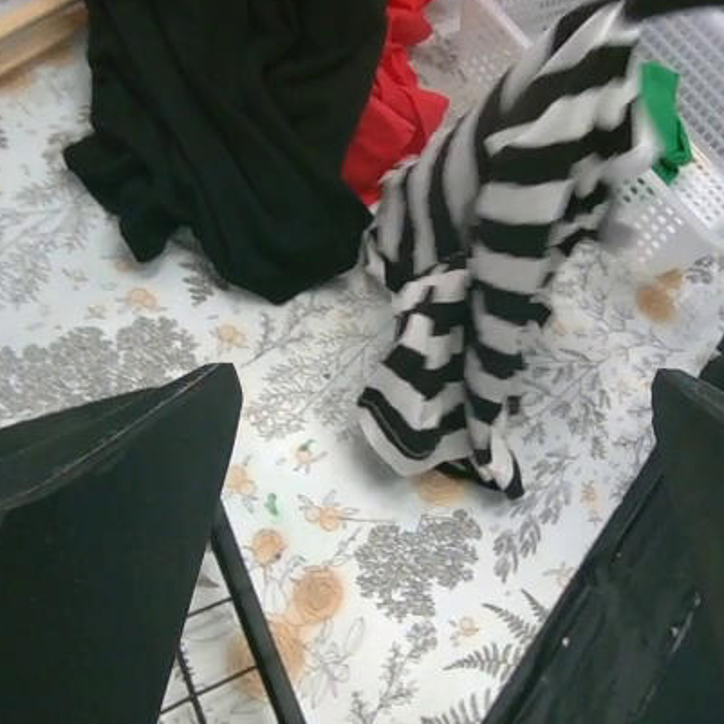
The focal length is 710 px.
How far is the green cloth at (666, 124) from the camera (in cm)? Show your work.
True span ≈ 12.3 cm
Edge pixels: (657, 64), (675, 180)
Span in pixels = √((675 − 657)² + (180 − 64)²) = 117 px
Distance = focal length × true span ÷ span in pixels = 710 × 12.3 ÷ 117 = 74.6 cm
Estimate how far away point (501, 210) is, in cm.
32.5
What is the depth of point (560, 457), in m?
0.498
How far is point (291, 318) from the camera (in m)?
0.478
